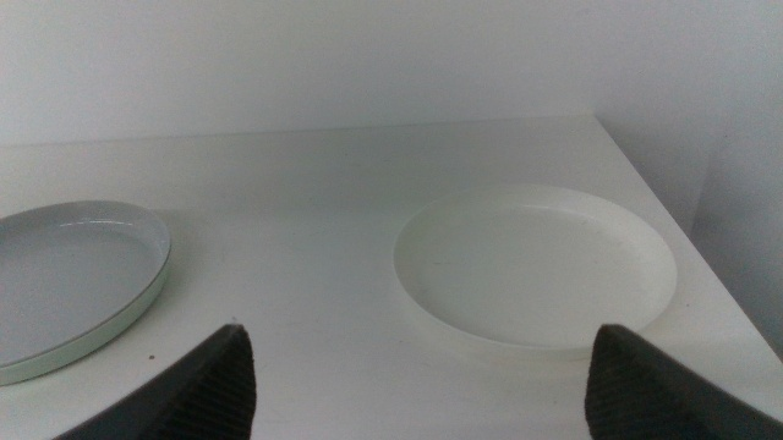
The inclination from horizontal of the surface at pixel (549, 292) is 1 deg.
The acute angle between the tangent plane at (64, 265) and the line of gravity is 88 deg.
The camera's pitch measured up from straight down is 57 deg.
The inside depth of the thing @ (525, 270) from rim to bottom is 1.5 cm.
